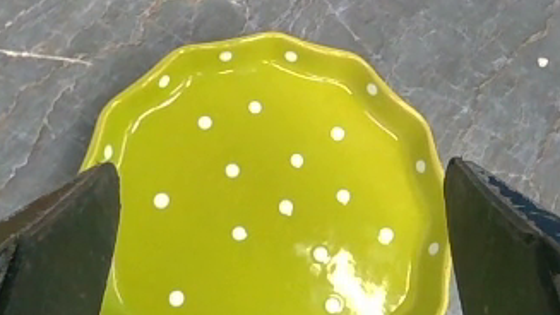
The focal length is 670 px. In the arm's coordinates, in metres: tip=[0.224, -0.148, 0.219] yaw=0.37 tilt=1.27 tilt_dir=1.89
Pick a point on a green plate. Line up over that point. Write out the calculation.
Green plate: at (281, 267)
Where the gripper would land: (221, 284)
Offset right in the picture ≈ 0.030 m
Offset up in the picture ≈ 0.009 m
Picture right, in the arm's axes = (cos(yaw), sin(yaw)) = (cos(0.37), sin(0.37)) = (0.932, 0.362)
Picture up, in the arm's axes = (-sin(yaw), cos(yaw)) = (-0.362, 0.932)
Move = offset right × picture right + offset up × picture up = 0.030 × (0.932, 0.362) + 0.009 × (-0.362, 0.932) = (0.025, 0.019) m
New position = tip + move = (0.224, -0.148) + (0.025, 0.019) = (0.249, -0.129) m
Distance to move = √(0.025² + 0.019²) = 0.031 m
Lined up before the move (within 0.02 m)? 0.031 ≥ 0.02, so no
